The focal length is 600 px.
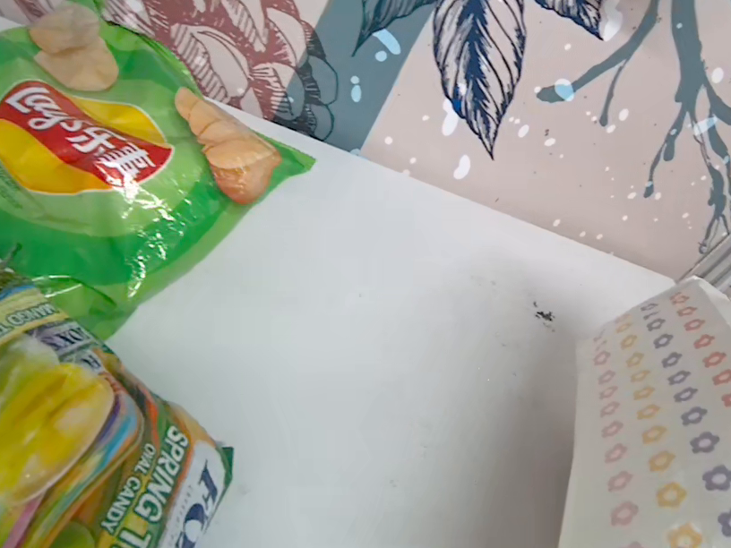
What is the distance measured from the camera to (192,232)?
341 millimetres

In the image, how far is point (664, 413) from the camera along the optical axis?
298mm

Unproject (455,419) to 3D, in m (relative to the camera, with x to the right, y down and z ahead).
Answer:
(0.068, 0.098, 0.442)

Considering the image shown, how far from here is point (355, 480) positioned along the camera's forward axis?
1.228ft

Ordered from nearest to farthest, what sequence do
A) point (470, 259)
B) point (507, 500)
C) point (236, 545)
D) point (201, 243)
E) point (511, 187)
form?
point (236, 545)
point (201, 243)
point (507, 500)
point (470, 259)
point (511, 187)

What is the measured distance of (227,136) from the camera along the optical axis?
34.5 centimetres

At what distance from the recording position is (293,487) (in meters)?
0.355

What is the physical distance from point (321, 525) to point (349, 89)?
0.362 metres

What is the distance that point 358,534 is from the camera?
354mm

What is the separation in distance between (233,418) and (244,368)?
0.108ft

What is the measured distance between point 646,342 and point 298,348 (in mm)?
229

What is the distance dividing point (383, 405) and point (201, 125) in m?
0.200

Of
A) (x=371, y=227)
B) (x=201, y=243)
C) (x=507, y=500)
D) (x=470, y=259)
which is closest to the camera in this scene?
(x=201, y=243)

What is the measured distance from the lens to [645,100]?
62.0 cm

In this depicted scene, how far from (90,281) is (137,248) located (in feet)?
0.081

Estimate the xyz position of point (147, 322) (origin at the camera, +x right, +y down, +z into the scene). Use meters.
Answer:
(-0.117, 0.024, 0.377)

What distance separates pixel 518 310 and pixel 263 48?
315 mm

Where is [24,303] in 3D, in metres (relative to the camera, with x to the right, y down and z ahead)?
(-0.130, 0.010, 0.276)

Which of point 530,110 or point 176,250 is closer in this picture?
point 176,250

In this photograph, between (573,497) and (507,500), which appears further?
(507,500)

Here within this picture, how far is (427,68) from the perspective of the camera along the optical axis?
0.564m

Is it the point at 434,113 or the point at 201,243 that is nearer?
the point at 201,243

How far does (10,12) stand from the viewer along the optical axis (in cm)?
49.1
